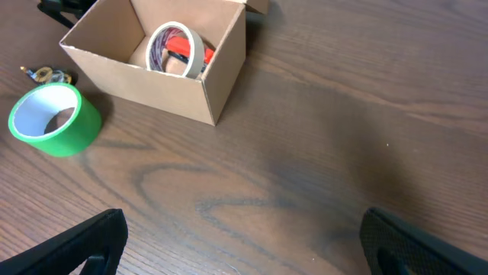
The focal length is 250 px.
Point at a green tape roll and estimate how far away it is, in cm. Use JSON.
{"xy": [55, 96], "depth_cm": 34.2}
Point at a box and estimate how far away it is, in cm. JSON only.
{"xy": [105, 41], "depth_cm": 35.5}
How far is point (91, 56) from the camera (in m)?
0.292
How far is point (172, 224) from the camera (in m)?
0.293
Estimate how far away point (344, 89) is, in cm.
37.1
